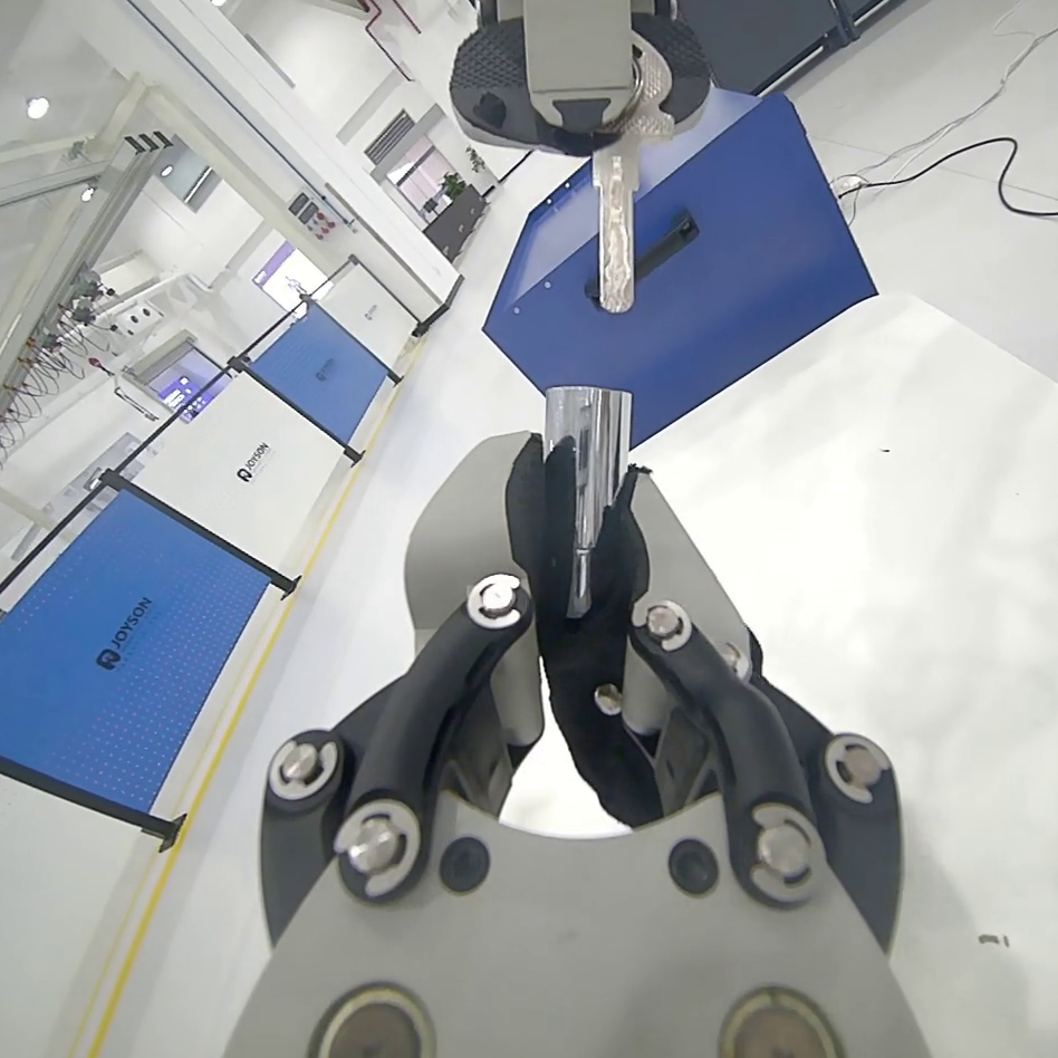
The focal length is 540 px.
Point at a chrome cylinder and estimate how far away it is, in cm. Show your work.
Pixel: (585, 416)
Edge pixels: (588, 387), (588, 608)
Span in the image = 608 - 387 = 221 px
Physical span: about 4.7 cm
Distance = focal length * physical span / span in the image = 540 * 4.7 / 221 = 11.5 cm
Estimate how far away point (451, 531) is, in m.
0.10
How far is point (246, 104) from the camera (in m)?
4.34
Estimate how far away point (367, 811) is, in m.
0.06
